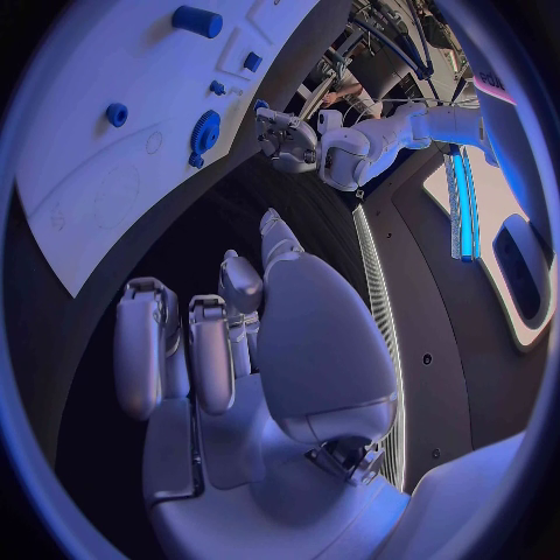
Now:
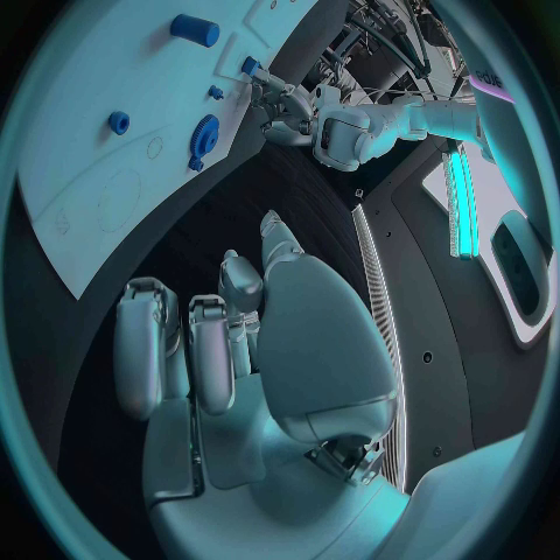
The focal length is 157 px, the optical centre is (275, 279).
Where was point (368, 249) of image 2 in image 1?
[368, 249]
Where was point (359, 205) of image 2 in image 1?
[360, 206]
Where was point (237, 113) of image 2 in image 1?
[238, 111]
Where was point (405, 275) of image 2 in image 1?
[405, 277]
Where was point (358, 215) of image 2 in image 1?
[359, 215]
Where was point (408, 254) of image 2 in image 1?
[409, 256]
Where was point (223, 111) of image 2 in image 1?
[224, 107]
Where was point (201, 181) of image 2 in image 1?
[201, 178]
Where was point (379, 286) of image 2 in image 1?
[379, 287]
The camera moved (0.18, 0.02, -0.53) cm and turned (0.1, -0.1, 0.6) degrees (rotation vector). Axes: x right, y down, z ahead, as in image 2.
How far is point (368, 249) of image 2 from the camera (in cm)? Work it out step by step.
Same point in image 1: (368, 249)
Lens distortion: too large to triangulate
Depth by eye: about 189.3 cm
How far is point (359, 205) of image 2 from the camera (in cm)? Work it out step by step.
Same point in image 1: (360, 206)
Lens distortion: too large to triangulate
Depth by eye: about 240.4 cm
